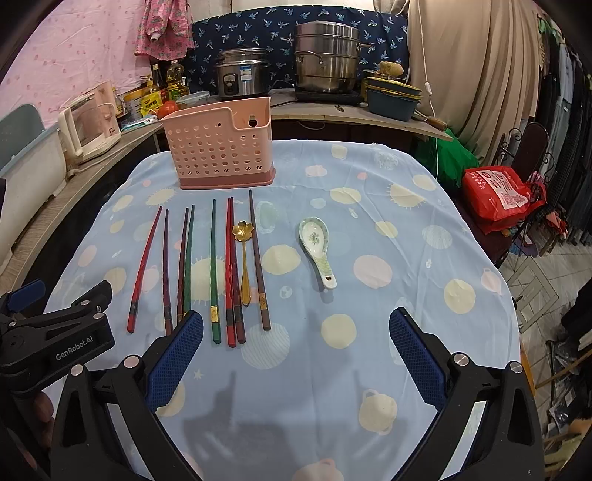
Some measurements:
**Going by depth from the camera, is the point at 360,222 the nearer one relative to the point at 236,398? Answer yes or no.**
no

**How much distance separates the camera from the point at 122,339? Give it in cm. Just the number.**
18.9

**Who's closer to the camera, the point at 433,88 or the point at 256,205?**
point at 256,205

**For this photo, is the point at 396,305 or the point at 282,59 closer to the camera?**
point at 396,305

